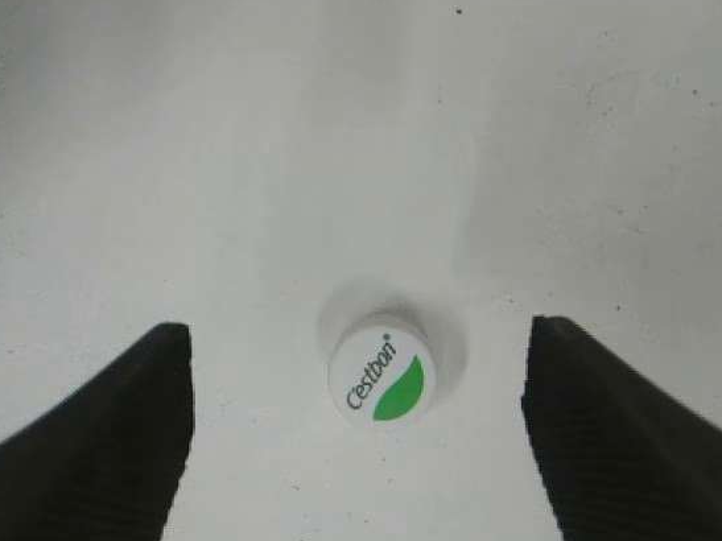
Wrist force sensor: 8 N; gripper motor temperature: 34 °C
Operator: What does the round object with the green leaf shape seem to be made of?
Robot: Probably plastic
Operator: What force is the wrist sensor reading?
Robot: The wrist force sensor is reading 8 N.
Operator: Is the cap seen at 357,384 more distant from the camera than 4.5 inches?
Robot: yes
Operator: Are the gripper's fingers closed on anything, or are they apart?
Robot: The gripper's fingers are apart and not holding anything.
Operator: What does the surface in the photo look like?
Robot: It is a plain, pale surface with small dark specks and marks on it.
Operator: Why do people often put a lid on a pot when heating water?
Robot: A lid keeps the heat in, so the water boils sooner.
